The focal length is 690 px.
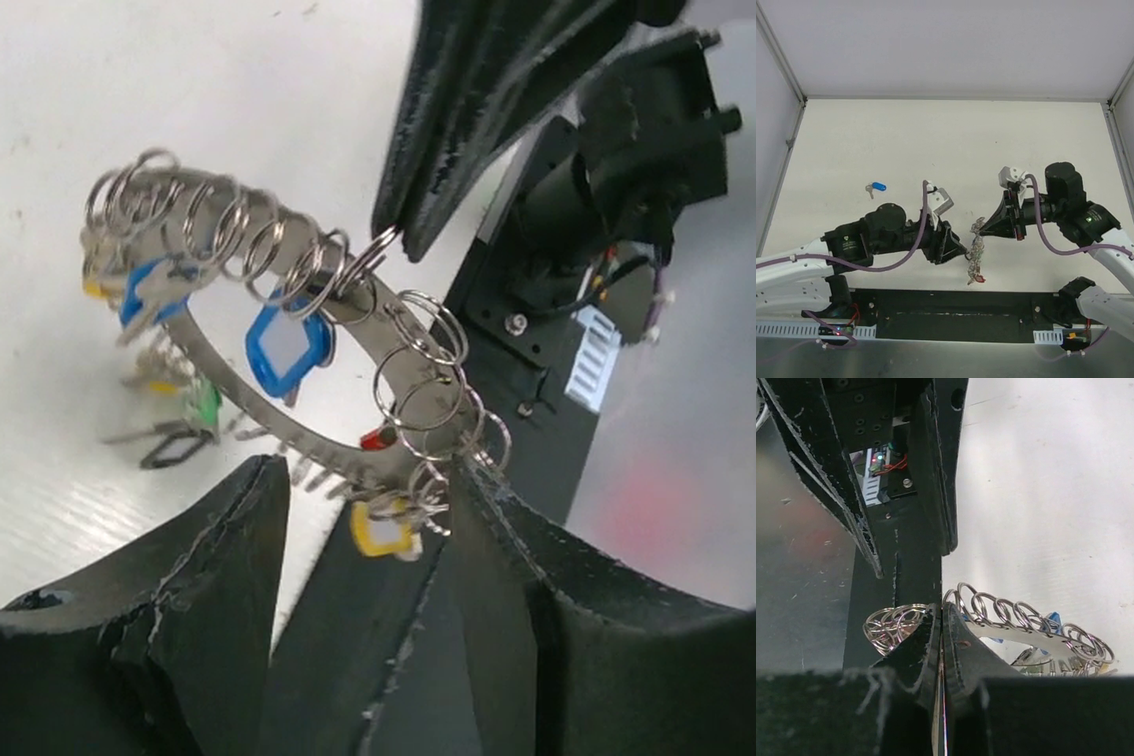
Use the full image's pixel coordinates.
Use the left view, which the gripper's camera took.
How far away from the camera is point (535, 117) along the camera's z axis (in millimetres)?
154

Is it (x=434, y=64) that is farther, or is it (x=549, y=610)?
(x=434, y=64)

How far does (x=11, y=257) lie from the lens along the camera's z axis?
1.081 ft

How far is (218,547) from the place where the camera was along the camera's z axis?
0.091 metres

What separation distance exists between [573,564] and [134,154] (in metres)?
0.356

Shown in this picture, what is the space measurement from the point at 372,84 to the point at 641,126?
0.589 ft

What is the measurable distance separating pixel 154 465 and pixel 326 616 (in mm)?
114

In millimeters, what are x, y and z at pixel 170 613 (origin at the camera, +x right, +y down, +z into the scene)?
(-21, 23, 67)

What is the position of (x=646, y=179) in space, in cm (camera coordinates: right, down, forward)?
(13.9, -10.2, 35.5)

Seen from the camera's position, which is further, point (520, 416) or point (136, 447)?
point (520, 416)

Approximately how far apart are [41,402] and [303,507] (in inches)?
5.37

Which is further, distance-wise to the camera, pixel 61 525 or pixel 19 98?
pixel 19 98

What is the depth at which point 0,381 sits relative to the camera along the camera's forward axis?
1.020 feet

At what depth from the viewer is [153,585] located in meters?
0.077

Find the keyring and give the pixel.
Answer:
(326,300)

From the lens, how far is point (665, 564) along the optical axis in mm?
442

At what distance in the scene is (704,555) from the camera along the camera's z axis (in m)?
0.459

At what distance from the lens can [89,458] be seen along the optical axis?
1.038ft
